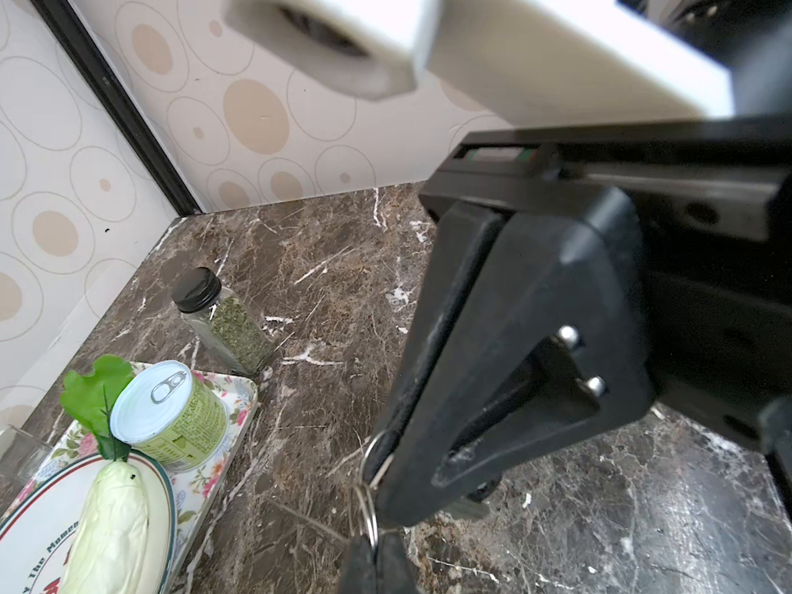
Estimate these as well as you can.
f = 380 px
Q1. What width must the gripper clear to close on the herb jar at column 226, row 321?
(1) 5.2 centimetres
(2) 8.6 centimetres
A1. 1

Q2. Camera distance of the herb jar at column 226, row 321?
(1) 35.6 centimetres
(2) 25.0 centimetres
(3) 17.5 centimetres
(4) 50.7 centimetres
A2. 1

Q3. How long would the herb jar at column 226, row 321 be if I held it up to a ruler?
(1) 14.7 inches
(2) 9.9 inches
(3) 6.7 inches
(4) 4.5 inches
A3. 4

